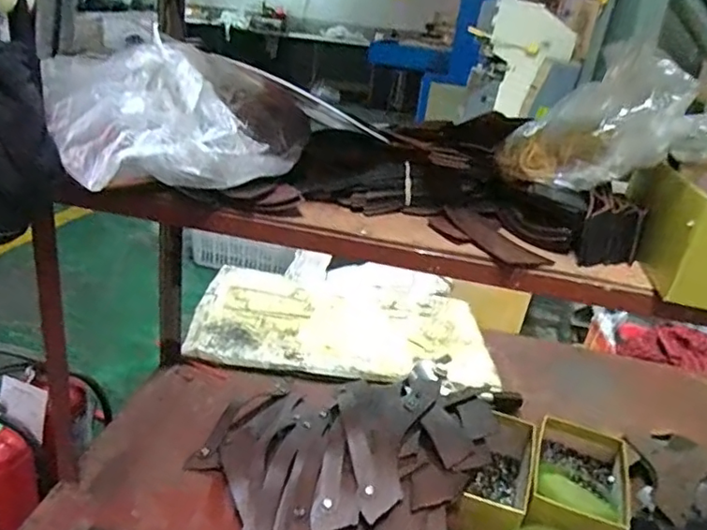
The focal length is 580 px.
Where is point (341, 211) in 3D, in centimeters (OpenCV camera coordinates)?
(-1.2, -5.2, 56.9)

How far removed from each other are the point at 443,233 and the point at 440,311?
67.3 centimetres

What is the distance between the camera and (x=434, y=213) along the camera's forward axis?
56.8 cm

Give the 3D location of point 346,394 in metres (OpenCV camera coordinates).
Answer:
(-0.011, 0.175, 0.770)

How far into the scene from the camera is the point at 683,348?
1424 millimetres

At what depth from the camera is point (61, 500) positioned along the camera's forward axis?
66.1 centimetres

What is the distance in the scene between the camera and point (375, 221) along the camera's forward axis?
54.9 cm

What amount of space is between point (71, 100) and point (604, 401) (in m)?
0.916

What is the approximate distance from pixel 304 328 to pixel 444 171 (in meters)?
0.578

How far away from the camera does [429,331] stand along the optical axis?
111.3 cm

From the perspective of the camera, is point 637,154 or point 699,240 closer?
point 699,240

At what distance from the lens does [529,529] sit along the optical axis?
692 mm

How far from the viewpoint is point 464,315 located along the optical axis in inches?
47.05

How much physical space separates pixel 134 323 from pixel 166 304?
761mm

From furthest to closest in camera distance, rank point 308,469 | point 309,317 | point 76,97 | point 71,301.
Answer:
point 71,301 > point 309,317 > point 308,469 > point 76,97

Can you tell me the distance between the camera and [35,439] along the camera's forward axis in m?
0.870

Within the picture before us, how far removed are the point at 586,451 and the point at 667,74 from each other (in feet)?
1.813

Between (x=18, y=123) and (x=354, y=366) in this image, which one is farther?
(x=354, y=366)

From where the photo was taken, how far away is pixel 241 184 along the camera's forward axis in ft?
1.694

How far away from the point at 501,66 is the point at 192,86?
8.308 ft

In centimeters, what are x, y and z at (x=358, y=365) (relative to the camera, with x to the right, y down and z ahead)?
(0.7, 17.6, 99.9)

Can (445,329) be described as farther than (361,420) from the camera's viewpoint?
Yes

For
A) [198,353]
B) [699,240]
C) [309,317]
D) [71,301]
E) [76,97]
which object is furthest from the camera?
[71,301]
